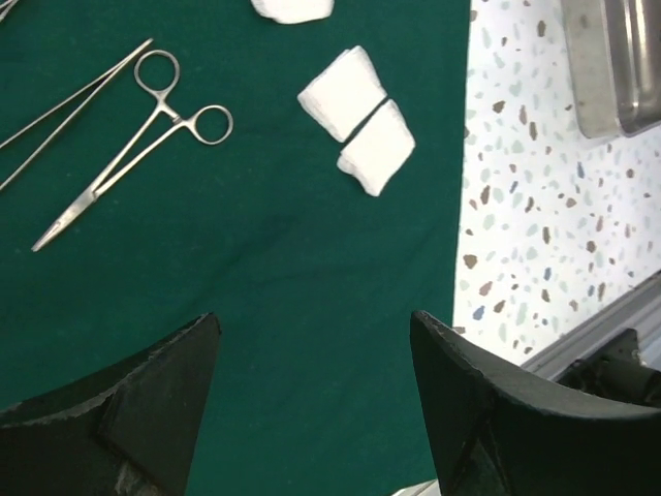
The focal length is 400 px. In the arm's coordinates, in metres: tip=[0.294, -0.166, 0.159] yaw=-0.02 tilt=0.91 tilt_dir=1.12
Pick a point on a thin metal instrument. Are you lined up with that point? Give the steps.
Thin metal instrument: pixel (104, 181)
Where the gripper would land, going straight down: (222, 278)
Gap right in the picture ~ -0.069 m
Gap up in the picture ~ 0.062 m
Picture right, in the arm's axes = (cos(yaw), sin(yaw)) = (cos(-0.02), sin(-0.02)) = (1.000, -0.020)
Picture up, in the arm's axes = (-sin(yaw), cos(yaw)) = (0.020, 1.000)
Move = gap right * picture right + gap up * picture up = -0.069 * (1.000, -0.020) + 0.062 * (0.020, 1.000) = (-0.068, 0.063) m
New position = tip + move = (0.294, -0.166) + (-0.068, 0.063) = (0.226, -0.103) m
Distance to move = sqrt((-0.068)**2 + 0.063**2) = 0.093 m
Lined up (within 0.02 m)? 0.093 >= 0.02, so no
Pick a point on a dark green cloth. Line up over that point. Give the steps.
Dark green cloth: pixel (246, 229)
Where the gripper would land, going straight down: (222, 278)
Gap right in the picture ~ 0.017 m
Gap up in the picture ~ 0.033 m
Picture right, in the arm's axes = (cos(yaw), sin(yaw)) = (cos(-0.02), sin(-0.02)) = (1.000, -0.020)
Picture up, in the arm's axes = (-sin(yaw), cos(yaw)) = (0.020, 1.000)
Move = gap right * picture right + gap up * picture up = 0.017 * (1.000, -0.020) + 0.033 * (0.020, 1.000) = (0.018, 0.033) m
New position = tip + move = (0.294, -0.166) + (0.018, 0.033) = (0.312, -0.133) m
Distance to move = sqrt(0.018**2 + 0.033**2) = 0.038 m
Lined up before moving (within 0.02 m)? 0.038 >= 0.02, so no
